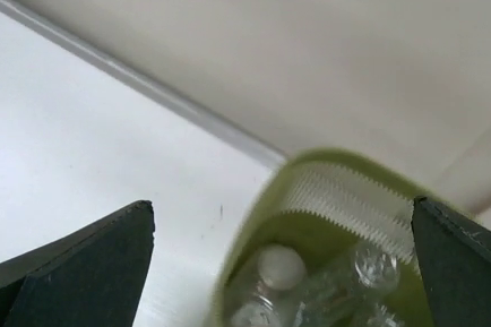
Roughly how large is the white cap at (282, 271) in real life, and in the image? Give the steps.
Actual span ≈ 4.7 cm
Opposite edges: (282, 246), (282, 291)
Apparent span = 291 - 246 = 45 px
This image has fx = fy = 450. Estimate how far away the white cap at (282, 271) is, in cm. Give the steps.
Distance from the camera = focal length · actual span / apparent span = 450 · 4.7 / 45 = 47.0 cm
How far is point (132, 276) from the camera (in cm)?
13.0
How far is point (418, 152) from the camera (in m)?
0.693
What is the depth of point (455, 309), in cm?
10.9
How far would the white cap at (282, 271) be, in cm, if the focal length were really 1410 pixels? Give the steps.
Distance from the camera = focal length · actual span / apparent span = 1410 · 4.7 / 45 = 147.3 cm
